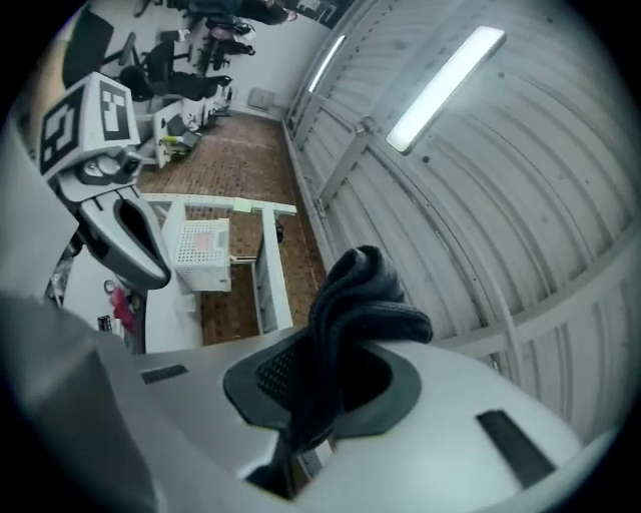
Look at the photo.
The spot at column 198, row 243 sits 19.4 in from the camera.
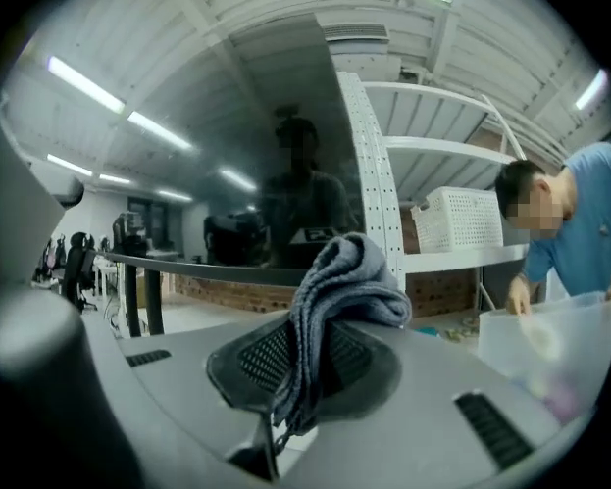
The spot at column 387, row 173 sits 16.3 in from the camera.
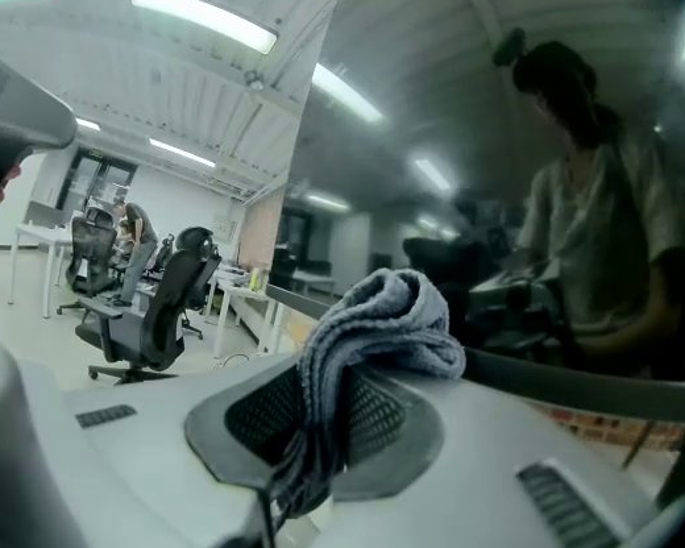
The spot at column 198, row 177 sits 138.8 in from the camera.
